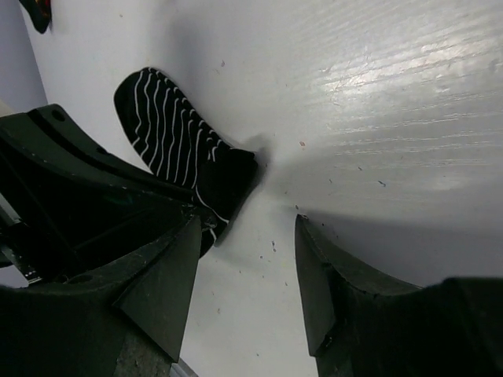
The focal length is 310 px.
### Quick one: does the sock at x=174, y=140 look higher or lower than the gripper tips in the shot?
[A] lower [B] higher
B

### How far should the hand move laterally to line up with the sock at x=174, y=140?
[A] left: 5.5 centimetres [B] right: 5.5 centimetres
A

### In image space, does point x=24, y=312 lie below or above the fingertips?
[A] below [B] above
A

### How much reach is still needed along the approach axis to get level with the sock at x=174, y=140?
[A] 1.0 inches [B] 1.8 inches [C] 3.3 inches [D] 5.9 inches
C

